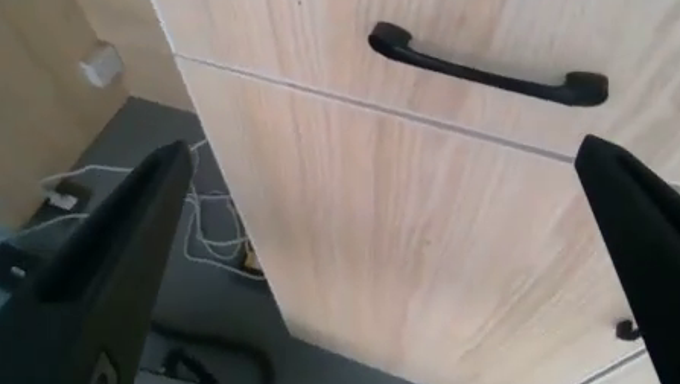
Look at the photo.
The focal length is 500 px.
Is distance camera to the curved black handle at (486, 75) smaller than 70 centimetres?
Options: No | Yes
Yes
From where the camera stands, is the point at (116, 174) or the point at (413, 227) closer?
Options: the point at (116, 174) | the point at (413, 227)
the point at (413, 227)
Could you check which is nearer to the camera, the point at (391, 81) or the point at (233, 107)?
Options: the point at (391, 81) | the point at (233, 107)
the point at (391, 81)
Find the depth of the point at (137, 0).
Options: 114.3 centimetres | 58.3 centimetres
114.3 centimetres
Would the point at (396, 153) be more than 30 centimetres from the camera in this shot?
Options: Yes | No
Yes
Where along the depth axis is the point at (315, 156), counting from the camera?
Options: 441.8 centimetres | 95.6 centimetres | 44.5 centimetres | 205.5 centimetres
44.5 centimetres
